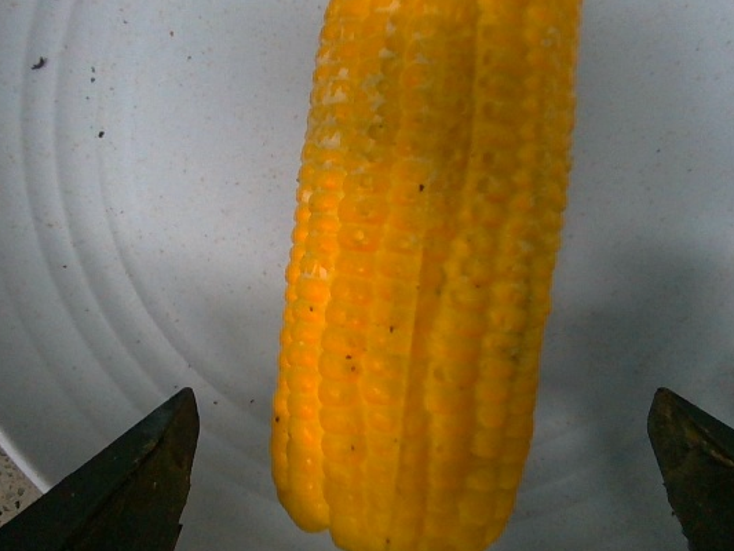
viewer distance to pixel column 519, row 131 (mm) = 86
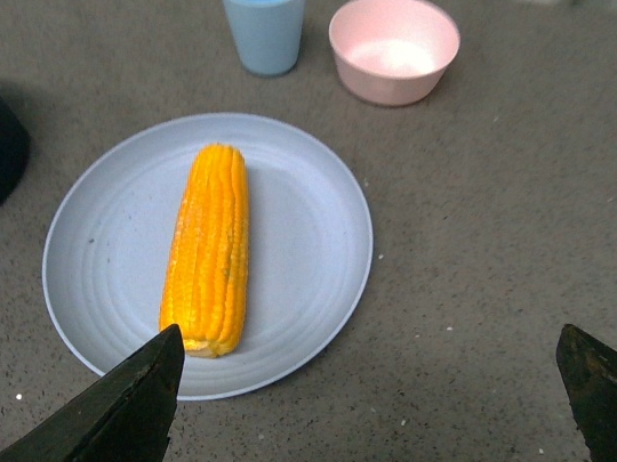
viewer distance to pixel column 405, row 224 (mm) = 356
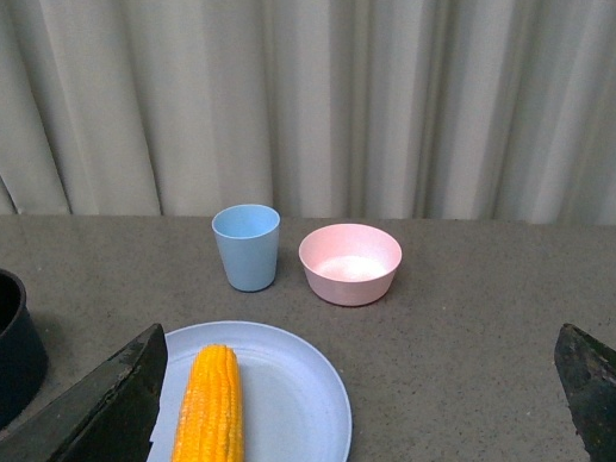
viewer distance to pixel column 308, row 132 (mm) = 658
